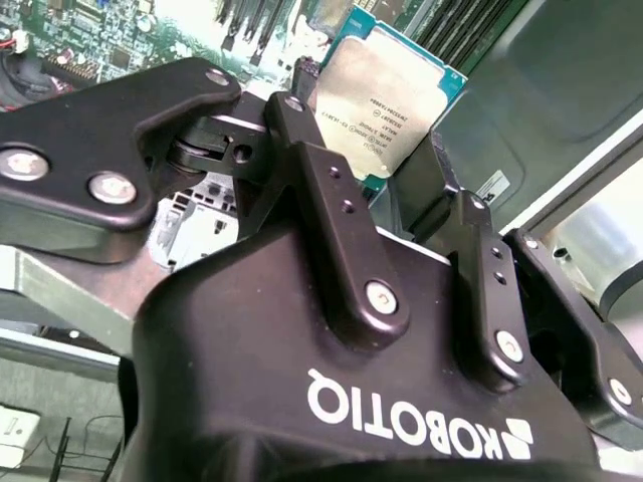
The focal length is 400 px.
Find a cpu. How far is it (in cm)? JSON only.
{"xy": [387, 84], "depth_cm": 12.6}
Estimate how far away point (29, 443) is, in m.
3.274
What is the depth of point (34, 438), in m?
3.319
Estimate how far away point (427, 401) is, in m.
0.061
